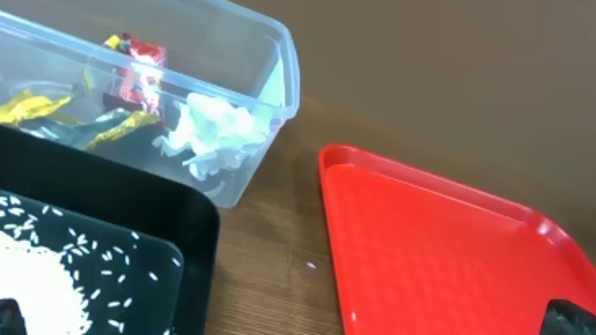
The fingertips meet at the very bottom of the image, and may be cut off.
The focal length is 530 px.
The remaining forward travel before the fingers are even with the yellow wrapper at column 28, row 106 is 24.2 centimetres.
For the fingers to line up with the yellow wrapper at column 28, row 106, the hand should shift 16.7 centimetres to the left.
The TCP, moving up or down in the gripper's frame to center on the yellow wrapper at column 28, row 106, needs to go 5.8 centimetres down.
